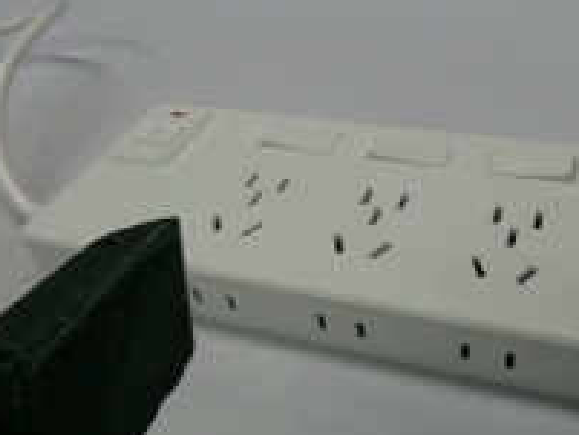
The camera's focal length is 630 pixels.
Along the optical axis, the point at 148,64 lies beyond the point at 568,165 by 7 inches.
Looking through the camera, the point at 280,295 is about 7 inches away.
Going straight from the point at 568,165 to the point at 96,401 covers 7 inches.
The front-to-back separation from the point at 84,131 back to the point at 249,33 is 2 inches.
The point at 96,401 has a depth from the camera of 3 inches.
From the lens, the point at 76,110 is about 14 inches away.
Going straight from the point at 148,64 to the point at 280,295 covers 9 inches.
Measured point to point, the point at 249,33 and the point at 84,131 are 4 inches apart.
